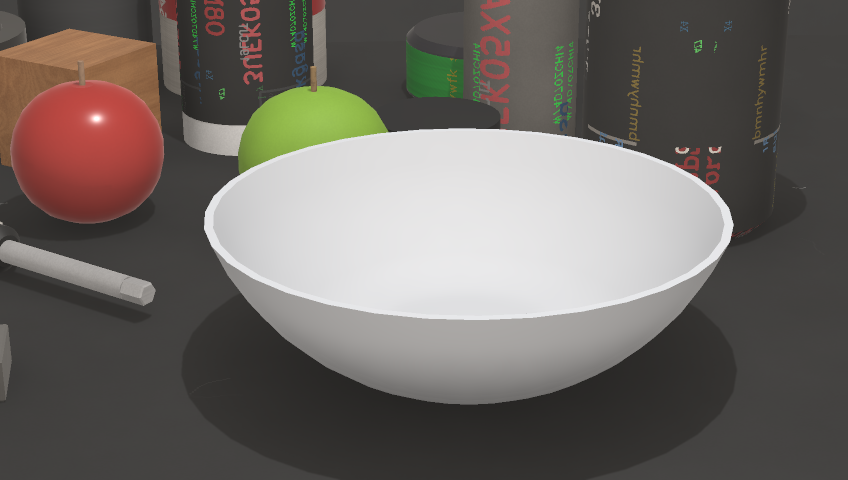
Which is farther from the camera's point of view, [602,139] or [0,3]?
[0,3]

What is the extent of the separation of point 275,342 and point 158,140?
0.139 m

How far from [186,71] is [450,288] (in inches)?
8.65

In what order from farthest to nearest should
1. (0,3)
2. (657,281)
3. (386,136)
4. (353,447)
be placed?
(0,3), (386,136), (657,281), (353,447)

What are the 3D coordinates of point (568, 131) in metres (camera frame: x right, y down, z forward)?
(0.067, -0.051, 0.768)

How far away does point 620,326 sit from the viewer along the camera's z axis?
49.9cm

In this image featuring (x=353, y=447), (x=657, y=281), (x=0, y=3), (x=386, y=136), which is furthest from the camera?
(x=0, y=3)

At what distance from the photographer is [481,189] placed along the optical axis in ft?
2.096

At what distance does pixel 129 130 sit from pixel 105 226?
0.153 ft

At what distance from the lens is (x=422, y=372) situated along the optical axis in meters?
0.503

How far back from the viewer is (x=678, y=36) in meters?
0.633

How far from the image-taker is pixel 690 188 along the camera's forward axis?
58.8 cm

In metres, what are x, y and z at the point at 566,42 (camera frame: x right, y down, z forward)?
(0.065, -0.090, 0.749)

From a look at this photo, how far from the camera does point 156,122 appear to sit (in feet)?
2.266

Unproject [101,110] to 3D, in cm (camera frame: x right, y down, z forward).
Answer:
(-13.0, -5.2, 66.8)

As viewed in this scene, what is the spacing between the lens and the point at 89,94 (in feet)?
2.209

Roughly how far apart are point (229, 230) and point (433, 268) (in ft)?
0.302

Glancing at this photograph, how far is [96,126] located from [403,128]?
0.421 feet

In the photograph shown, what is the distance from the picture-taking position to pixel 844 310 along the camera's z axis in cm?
61.2

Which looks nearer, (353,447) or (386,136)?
(353,447)

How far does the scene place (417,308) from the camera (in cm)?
60.5

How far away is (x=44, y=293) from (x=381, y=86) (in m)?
0.298
